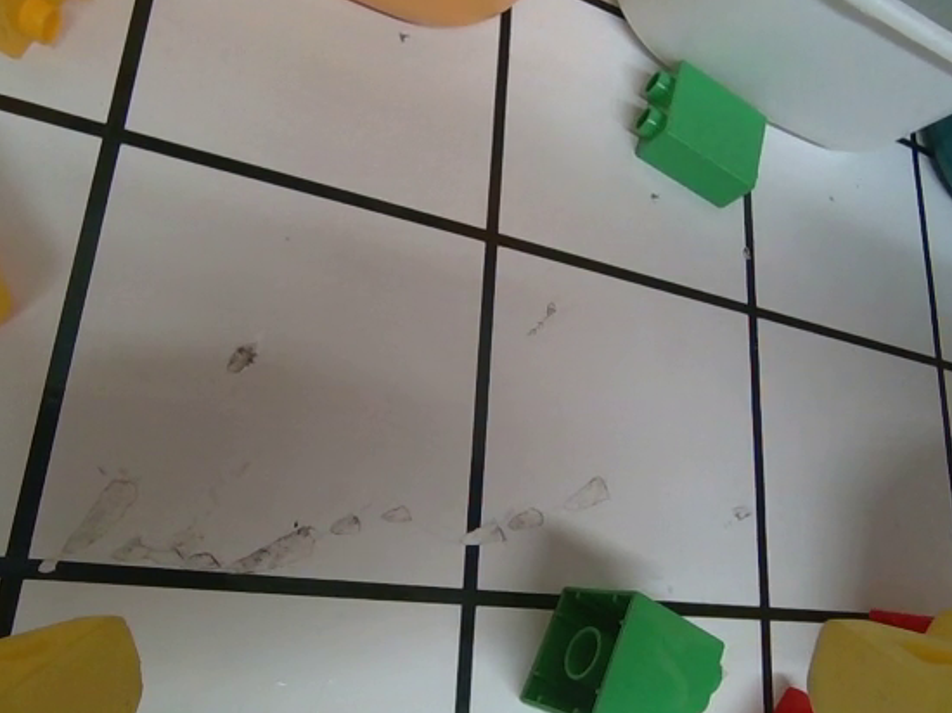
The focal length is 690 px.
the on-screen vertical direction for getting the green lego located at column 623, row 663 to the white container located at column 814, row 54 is up
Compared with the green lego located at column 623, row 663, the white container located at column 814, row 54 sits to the right in the photo.
